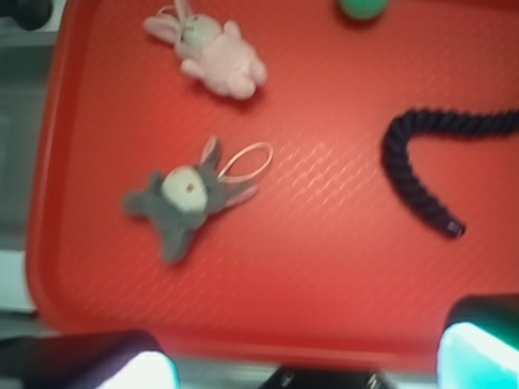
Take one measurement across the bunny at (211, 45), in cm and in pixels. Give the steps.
True span ≈ 5.2 cm
Endpoints: (182, 72), (236, 23)
Span in the image = sqrt((236 - 182)^2 + (72 - 23)^2) = 73 px
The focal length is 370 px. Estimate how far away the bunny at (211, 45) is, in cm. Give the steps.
Depth = focal length * true span / span in the image = 370 * 5.2 / 73 = 26.4 cm
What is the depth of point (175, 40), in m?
0.249
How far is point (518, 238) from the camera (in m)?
0.275
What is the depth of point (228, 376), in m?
0.259
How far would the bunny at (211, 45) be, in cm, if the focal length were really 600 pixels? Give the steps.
Depth = focal length * true span / span in the image = 600 * 5.2 / 73 = 42.7 cm
